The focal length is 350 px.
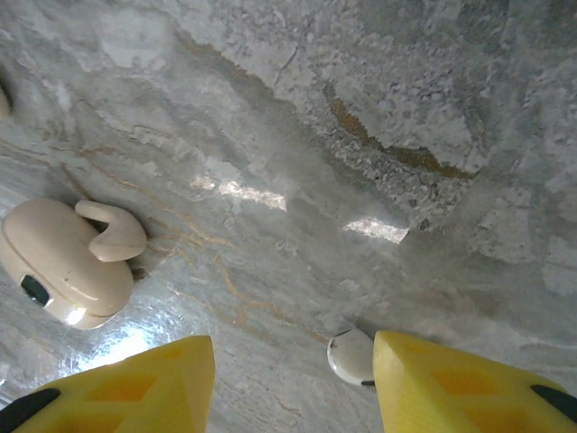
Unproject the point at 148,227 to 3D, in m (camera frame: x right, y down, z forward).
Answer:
(-0.052, 0.004, 0.128)

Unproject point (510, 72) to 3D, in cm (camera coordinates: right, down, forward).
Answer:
(4.4, -2.9, 6.9)

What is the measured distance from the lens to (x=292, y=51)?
3.21 inches

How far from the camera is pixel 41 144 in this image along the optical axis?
12.8 cm

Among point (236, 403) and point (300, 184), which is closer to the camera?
point (300, 184)

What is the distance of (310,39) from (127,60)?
54mm

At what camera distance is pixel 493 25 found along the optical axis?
6.6cm

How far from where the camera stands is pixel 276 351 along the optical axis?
136mm

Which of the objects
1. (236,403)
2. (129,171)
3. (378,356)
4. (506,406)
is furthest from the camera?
(236,403)

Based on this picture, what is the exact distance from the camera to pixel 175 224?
0.12 metres

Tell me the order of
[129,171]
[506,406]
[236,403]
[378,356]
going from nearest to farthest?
1. [506,406]
2. [378,356]
3. [129,171]
4. [236,403]

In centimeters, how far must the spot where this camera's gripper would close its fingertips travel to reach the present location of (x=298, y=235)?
3.2

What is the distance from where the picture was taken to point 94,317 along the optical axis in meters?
0.13

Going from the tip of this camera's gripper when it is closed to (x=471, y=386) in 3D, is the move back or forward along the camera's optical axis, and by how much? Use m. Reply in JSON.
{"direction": "back", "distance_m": 0.022}

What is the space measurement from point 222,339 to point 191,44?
0.11 metres

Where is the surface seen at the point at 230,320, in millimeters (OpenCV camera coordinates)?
(-23, 41, 137)

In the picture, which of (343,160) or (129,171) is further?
(129,171)

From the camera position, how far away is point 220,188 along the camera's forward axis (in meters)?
0.11

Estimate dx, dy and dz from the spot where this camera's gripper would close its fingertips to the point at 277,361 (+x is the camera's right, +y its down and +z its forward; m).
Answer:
(-0.006, 0.022, 0.046)

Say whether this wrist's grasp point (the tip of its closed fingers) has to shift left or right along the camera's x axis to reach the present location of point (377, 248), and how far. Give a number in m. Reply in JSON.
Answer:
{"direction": "right", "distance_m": 0.024}

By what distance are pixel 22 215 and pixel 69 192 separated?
1.7 cm

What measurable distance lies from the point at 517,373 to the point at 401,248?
3.9cm

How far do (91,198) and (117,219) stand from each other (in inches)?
0.73

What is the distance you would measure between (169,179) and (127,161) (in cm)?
1.7

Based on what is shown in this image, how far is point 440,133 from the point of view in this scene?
7.9 centimetres

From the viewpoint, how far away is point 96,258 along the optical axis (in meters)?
0.12

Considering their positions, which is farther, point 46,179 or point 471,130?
point 46,179
